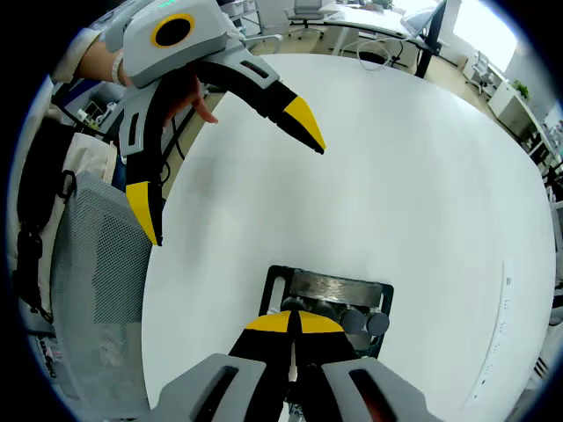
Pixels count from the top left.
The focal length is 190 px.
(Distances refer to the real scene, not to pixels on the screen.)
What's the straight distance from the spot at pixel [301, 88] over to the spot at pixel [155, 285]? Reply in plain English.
roughly 41.0 cm
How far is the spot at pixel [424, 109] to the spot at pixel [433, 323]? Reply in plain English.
Around 37.9 cm.
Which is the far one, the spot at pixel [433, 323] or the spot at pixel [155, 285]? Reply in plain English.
The spot at pixel [155, 285] is further away.
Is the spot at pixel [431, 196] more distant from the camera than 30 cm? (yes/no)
No
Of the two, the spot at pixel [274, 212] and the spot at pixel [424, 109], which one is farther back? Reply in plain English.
Looks like the spot at pixel [424, 109].
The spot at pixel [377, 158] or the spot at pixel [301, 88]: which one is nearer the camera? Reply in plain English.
The spot at pixel [377, 158] is closer to the camera.
